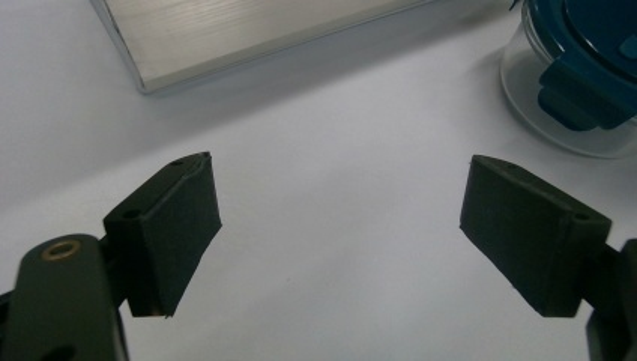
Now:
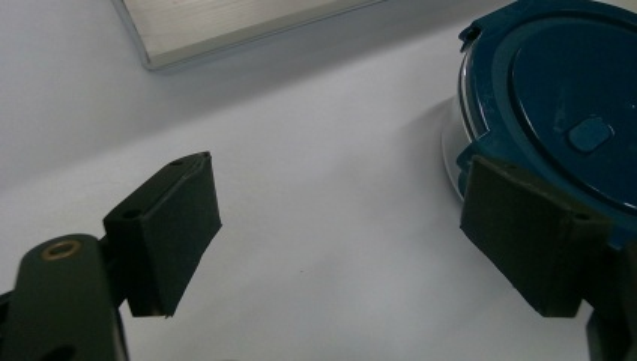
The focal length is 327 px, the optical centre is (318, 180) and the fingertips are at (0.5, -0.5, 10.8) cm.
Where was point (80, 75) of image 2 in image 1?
[77, 100]
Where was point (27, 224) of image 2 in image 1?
[28, 241]
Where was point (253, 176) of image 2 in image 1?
[251, 184]
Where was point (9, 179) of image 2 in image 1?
[10, 199]
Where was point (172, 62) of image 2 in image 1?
[166, 85]
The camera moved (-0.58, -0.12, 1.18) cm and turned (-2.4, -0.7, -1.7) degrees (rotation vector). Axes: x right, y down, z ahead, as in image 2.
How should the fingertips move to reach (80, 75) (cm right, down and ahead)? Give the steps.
Same point in image 1: (77, 100)
Lens distortion: small
With the camera's turn undone = (77, 100) rotated by (2.4, 0.7, 1.7) degrees = (83, 79)
Parallax in y = 79 − 75 = 4 px, too small to triangulate
Depth ≈ 20.7 cm
Right of the camera ≈ -15.3 cm
Down from the camera ≈ -6.7 cm
Offset = (right, down, depth) − fingertips = (-15.3, -6.7, 20.7) − (0.5, -0.5, 10.8) = (-15.8, -6.2, 9.9) cm
Would the fingertips close on that exact spot? no
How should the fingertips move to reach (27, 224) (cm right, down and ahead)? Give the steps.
Same point in image 1: (28, 241)
Lens distortion: small
With the camera's turn undone = (28, 241) rotated by (2.4, 0.7, 1.7) degrees = (35, 218)
Parallax in x = 35 − 27 = 8 px, too small to triangulate
Depth ≈ 16.7 cm
Right of the camera = (x − centre x) × depth / focal length = (27 − 318) × 16.7 / 327 = -14.9 cm
Down from the camera = (y − centre y) × depth / focal length = (224 − 180) × 16.7 / 327 = 2.2 cm
Offset = (right, down, depth) − fingertips = (-14.9, 2.2, 16.7) − (0.5, -0.5, 10.8) = (-15.4, 2.7, 5.9) cm
Would the fingertips close on that exact spot? no
